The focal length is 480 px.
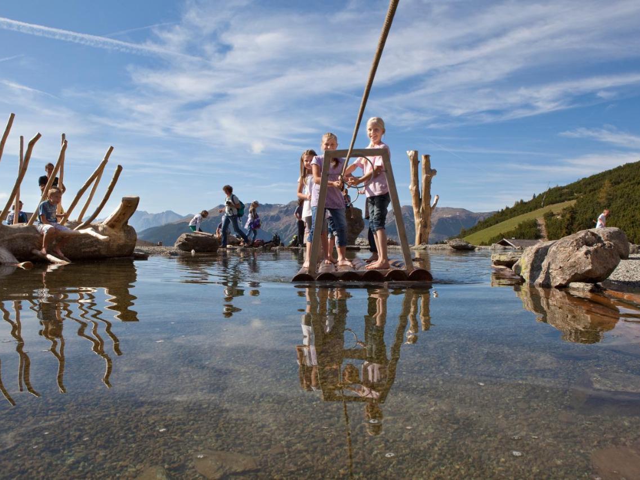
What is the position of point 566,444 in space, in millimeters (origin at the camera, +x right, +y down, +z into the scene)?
(855, 711, 1675)

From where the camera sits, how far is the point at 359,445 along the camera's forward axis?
165 centimetres

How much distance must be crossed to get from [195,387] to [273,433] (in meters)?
0.60

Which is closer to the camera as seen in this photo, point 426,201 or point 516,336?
point 516,336

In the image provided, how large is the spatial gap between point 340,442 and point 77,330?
2308mm

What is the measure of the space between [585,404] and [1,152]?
11.3 metres

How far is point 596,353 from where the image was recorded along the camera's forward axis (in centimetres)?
284

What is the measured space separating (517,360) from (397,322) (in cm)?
113

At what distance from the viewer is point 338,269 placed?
6550 millimetres

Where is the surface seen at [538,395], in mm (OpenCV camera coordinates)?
(960, 686, 2121)

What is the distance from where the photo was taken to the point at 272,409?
1.93 metres

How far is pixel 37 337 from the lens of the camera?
299cm

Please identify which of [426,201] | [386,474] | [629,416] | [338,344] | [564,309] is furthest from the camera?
[426,201]

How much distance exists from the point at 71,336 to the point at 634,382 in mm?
3174

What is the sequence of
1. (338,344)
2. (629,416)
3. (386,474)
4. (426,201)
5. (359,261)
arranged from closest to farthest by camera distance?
(386,474)
(629,416)
(338,344)
(359,261)
(426,201)

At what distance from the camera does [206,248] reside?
15175mm

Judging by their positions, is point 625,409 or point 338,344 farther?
point 338,344

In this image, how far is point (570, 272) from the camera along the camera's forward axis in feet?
19.8

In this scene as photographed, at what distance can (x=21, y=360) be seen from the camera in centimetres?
249

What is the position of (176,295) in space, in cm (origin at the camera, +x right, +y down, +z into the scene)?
(-155, 60, 518)

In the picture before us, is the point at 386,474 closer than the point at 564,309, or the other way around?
the point at 386,474

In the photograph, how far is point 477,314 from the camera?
4139mm

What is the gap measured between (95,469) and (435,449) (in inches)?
43.3
